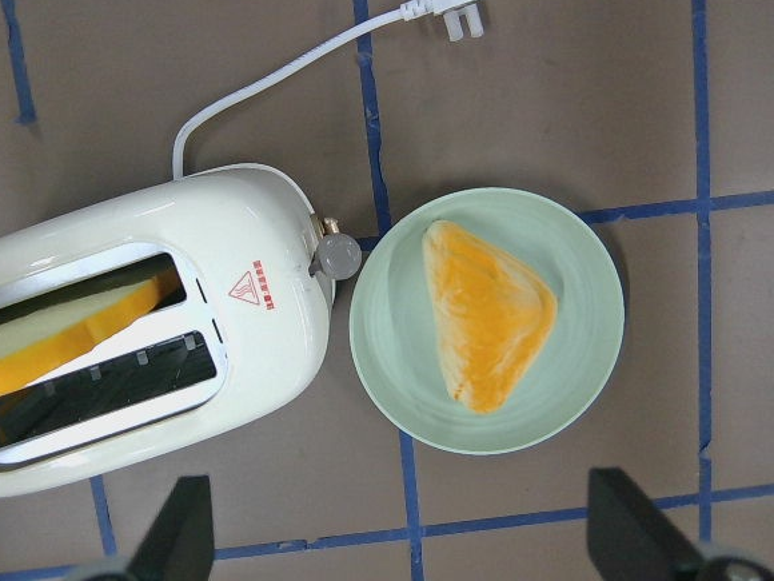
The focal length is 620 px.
the round grey knob at (336, 259) horizontal side vs hand = Left.
the round grey knob at (336, 259) depth along approach from the gripper tips = 16.0 cm.
